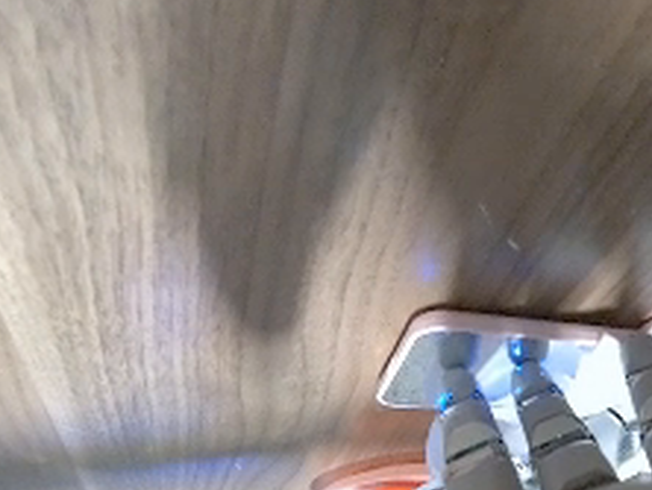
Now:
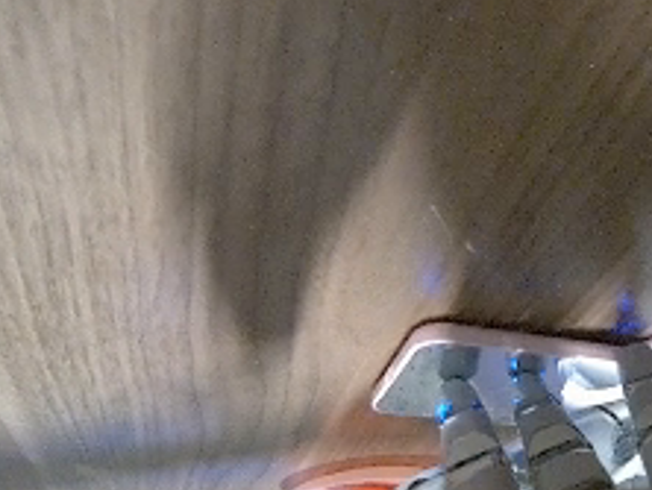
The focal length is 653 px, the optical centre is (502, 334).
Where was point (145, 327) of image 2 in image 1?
[201, 329]
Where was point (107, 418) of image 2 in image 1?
[153, 420]
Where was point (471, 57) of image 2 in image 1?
[528, 63]
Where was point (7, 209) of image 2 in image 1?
[88, 218]
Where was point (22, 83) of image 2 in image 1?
[118, 100]
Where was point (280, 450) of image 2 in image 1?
[314, 449]
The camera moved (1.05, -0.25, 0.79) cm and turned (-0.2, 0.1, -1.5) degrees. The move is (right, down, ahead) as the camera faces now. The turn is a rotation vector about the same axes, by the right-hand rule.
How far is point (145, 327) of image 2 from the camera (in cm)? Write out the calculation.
In image 1: (201, 329)
Lens distortion: small
Corrected for the turn = (201, 329) rotated by (0.2, -0.1, 1.5) degrees = (200, 319)
Disparity in x = 200 − 145 = 55 px
Pixels from centre = 200 − 502 = -302 px
Depth = (focal length × move right − pixels from centre × move ahead) / disparity = (653 × 1.05 − (-302) × 0.79) / 55 = (685.65 − (-238.58)) / 55 = 924.23 / 55 = 16.8 cm
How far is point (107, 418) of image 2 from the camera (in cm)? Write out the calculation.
In image 1: (153, 420)
Lens distortion: small, but non-square pixels can throw off triangulation
Depth by eye ≈ 22.4 cm
